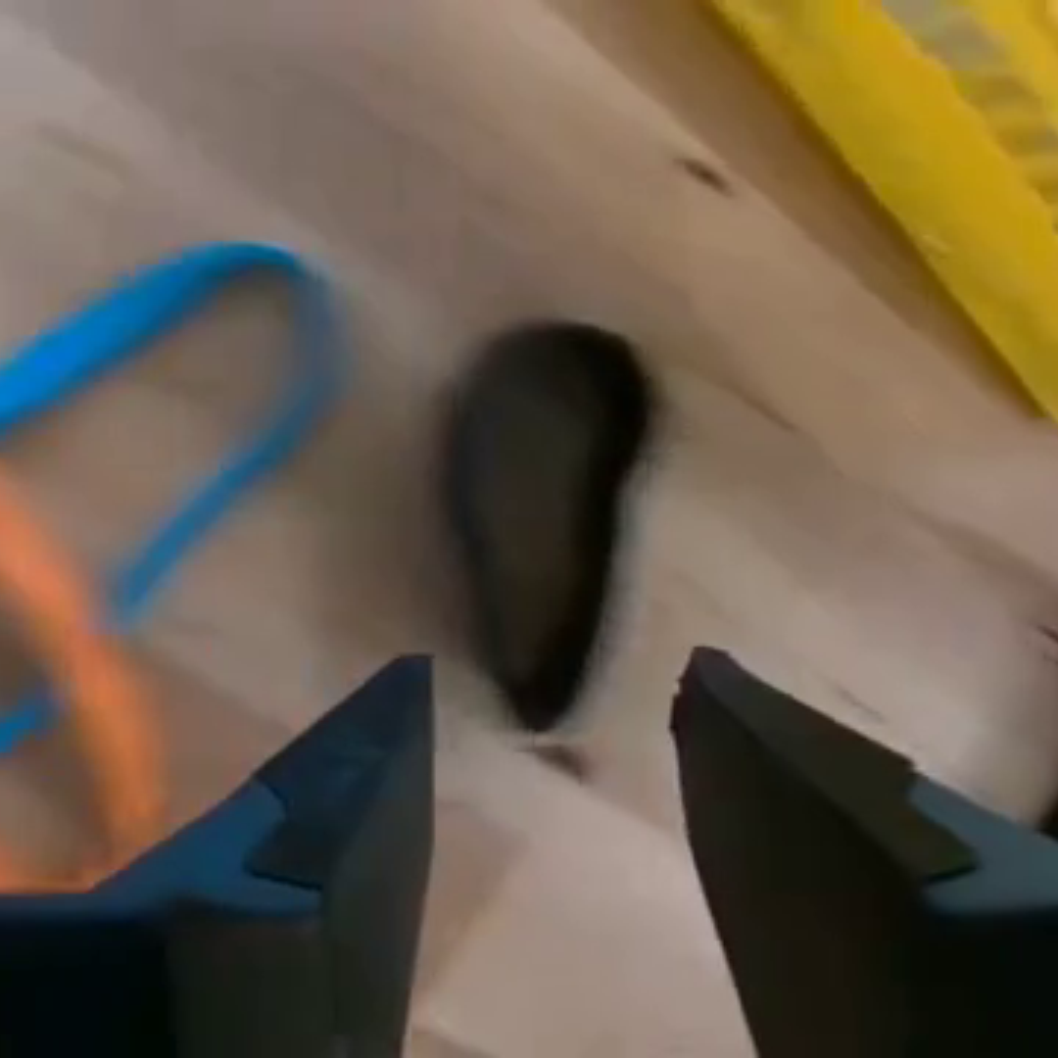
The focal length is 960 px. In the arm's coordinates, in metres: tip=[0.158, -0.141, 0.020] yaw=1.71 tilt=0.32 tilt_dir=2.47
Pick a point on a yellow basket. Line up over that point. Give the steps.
Yellow basket: at (983, 101)
Spot straight below the gripper: (496, 623)
Offset right in the image ≈ 0.046 m
Offset up in the image ≈ 0.066 m
Image right, in the arm's axes = (cos(yaw), sin(yaw)) = (cos(1.71), sin(1.71)) = (-0.139, 0.990)
Image up, in the arm's axes = (-sin(yaw), cos(yaw)) = (-0.990, -0.139)
Move = offset right × image right + offset up × image up = 0.046 × (-0.139, 0.990) + 0.066 × (-0.990, -0.139) = (-0.072, 0.036) m
New position = tip + move = (0.158, -0.141) + (-0.072, 0.036) = (0.086, -0.105) m
Length of the move = √((-0.072)² + 0.036²) = 0.080 m
Lined up already (within 0.02 m)? 0.080 ≥ 0.02, so no
